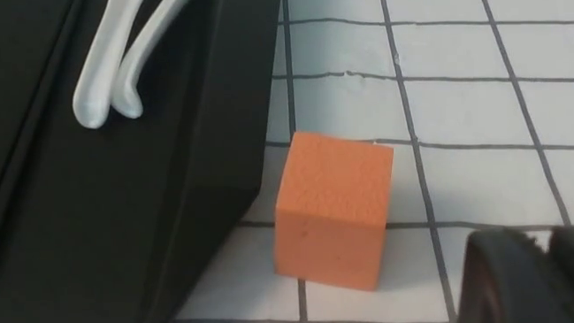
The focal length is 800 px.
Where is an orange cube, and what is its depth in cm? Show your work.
Pixel: (333, 207)
Endpoints: (320, 283), (343, 139)
Apparent span = √((343 - 320)² + (283 - 139)²) = 146 px
Real span ≈ 4.3 cm
Depth = focal length · real span / apparent span = 800 · 4.3 / 146 = 23.6 cm
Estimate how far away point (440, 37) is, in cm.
31.9
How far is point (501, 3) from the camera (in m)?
0.33
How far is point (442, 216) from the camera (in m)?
0.25
